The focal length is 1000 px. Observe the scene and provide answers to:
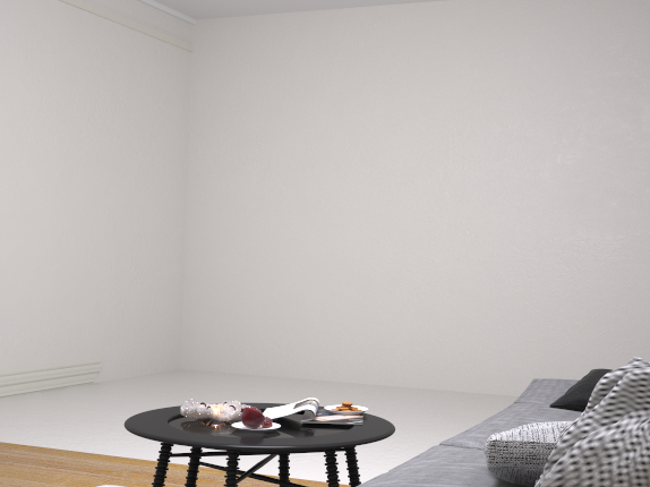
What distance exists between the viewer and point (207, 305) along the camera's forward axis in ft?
29.9

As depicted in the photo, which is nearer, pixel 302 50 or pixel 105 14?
pixel 105 14

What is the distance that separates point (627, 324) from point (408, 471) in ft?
17.5

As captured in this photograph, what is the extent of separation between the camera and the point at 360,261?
853cm

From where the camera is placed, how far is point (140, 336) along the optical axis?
8.62 metres

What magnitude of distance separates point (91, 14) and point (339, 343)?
337 cm

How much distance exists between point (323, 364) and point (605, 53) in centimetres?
344

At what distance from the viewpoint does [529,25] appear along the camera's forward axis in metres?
8.00

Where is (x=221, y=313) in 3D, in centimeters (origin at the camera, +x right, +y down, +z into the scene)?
(-93, 63, 906)

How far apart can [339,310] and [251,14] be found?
276 cm

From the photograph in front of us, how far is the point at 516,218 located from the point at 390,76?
1626mm

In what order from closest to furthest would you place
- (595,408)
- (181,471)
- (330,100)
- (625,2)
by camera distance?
(595,408)
(181,471)
(625,2)
(330,100)

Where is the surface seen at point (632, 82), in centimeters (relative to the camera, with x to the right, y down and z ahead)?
(236, -124, 767)

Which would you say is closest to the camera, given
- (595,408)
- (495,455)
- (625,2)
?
(595,408)

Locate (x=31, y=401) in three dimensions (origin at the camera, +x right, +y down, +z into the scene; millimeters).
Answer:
(-2024, 1088, 6938)

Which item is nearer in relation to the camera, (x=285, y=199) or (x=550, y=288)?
(x=550, y=288)

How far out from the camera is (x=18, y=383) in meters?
7.18

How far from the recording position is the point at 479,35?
817cm

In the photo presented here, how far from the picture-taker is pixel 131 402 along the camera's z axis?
702 cm

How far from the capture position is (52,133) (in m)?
7.51

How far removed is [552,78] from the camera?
7.92 metres

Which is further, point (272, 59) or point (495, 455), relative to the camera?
point (272, 59)

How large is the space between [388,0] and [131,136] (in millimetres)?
2428
